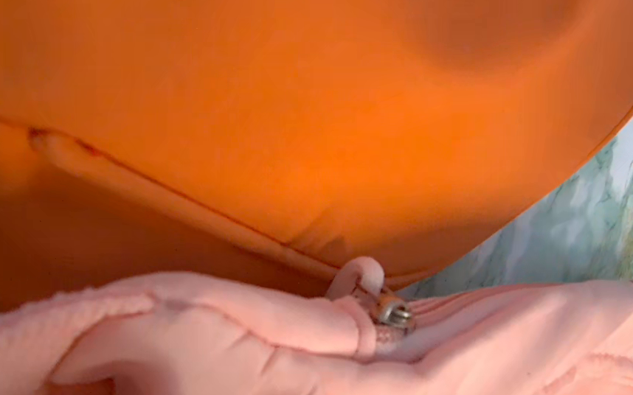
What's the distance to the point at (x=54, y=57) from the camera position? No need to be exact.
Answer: roughly 3 inches
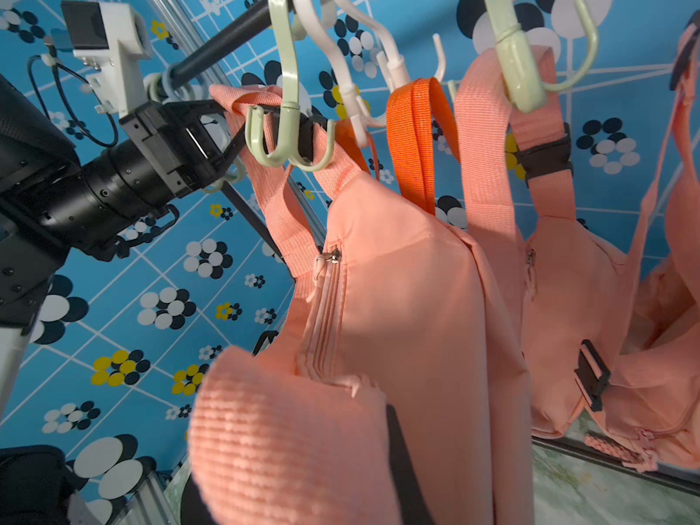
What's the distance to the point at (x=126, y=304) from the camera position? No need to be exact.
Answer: roughly 26 inches
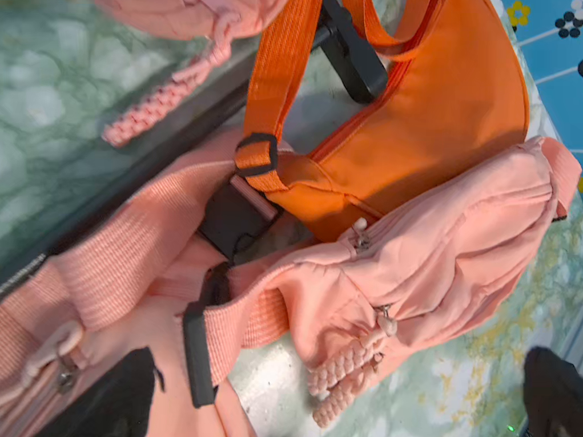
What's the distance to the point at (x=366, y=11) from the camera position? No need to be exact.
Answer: roughly 12 inches
